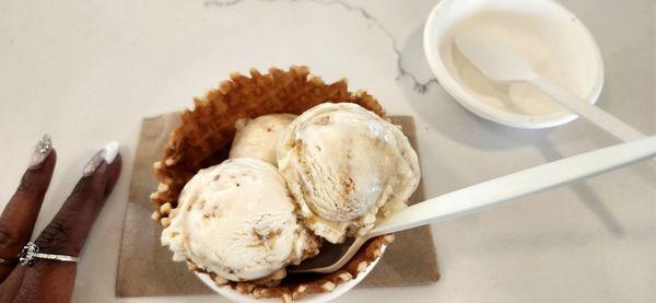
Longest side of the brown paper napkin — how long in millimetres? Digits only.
155
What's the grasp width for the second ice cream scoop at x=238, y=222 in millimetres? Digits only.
58
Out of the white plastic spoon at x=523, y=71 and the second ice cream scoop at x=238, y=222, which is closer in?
second ice cream scoop
